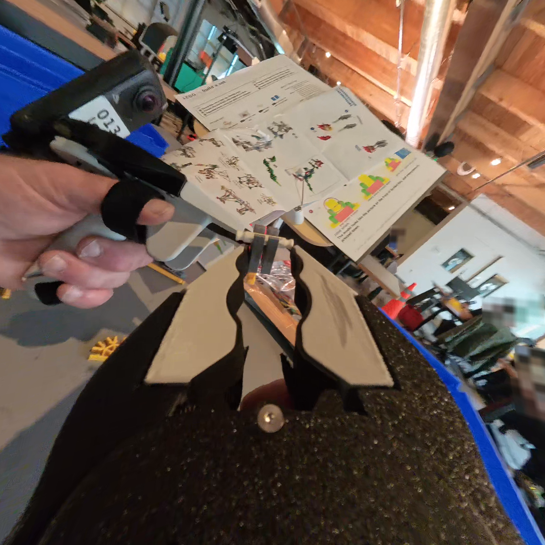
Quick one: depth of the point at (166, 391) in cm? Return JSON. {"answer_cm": 6.1}
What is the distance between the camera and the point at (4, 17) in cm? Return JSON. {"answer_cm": 50.5}
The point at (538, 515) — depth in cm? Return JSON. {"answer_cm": 116.1}
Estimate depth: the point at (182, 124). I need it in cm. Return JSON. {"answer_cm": 209.9}
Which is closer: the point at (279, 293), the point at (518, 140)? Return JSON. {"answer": "point at (279, 293)"}
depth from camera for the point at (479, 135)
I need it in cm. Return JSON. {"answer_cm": 407.5}
